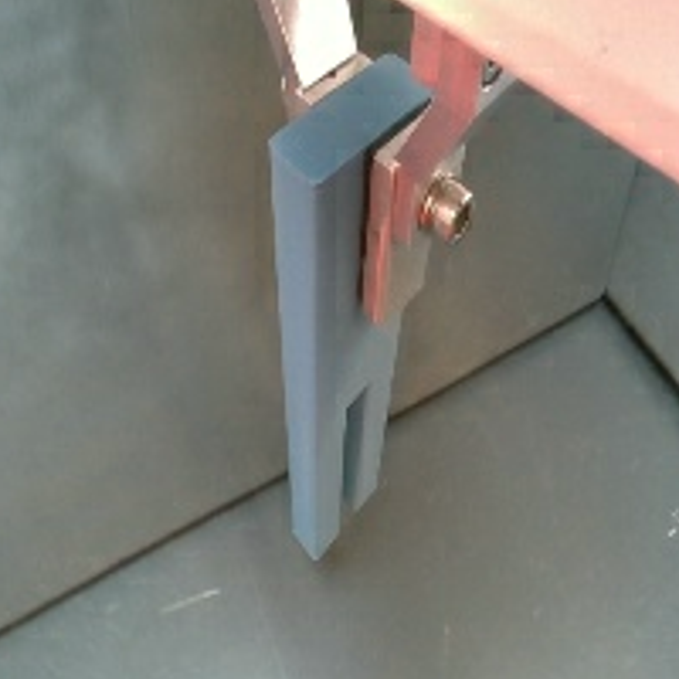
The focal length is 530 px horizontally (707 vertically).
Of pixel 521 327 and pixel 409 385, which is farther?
pixel 521 327

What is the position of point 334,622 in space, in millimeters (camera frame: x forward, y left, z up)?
(251, 2, -102)

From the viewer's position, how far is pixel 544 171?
12.49 inches

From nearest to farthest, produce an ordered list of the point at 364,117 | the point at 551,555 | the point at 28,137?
the point at 364,117 < the point at 28,137 < the point at 551,555

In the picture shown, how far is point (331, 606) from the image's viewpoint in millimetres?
255

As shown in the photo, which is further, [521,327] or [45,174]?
[521,327]

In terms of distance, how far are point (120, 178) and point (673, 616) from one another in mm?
304

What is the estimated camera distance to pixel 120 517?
0.257m

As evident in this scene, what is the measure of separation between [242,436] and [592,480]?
188 mm

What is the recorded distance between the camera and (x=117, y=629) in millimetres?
250

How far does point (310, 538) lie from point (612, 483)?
0.554 ft

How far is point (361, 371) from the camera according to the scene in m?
0.178

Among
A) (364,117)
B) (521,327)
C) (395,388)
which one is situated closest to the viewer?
(364,117)

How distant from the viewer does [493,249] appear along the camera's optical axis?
311 mm

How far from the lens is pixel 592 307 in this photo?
34.7 cm

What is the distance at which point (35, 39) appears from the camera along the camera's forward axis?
0.755 feet

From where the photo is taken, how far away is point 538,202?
12.51 inches

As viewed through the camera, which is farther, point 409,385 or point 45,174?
point 409,385

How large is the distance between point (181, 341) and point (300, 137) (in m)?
0.161

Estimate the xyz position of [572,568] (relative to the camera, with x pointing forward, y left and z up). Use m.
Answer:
(0.263, -0.116, -0.086)

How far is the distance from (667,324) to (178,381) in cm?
27.9

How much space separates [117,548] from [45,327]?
88 mm

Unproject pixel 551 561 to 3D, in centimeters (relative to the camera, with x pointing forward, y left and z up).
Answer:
(26.5, -10.6, -8.4)
